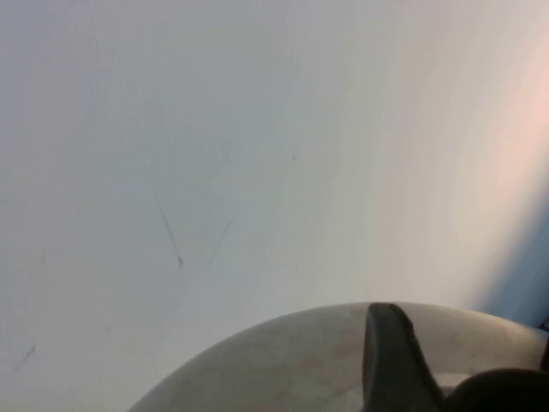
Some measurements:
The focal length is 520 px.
lens-to-pixel <407, 184> distance: 54.4 centimeters
pixel <255, 275> → pixel <346, 51> length: 21.4 centimeters
range to pixel <298, 184>: 45.0 centimeters
nearer to lens (pixel <255, 275> / pixel <346, 51>): Pixel <346, 51>
3D dist pixel <116, 351> to pixel <339, 154>: 25.4 centimeters
dist pixel <362, 183> to pixel <407, 184>: 7.0 centimeters
pixel <362, 183> vs pixel <116, 351> depth delta: 6.7 centimeters
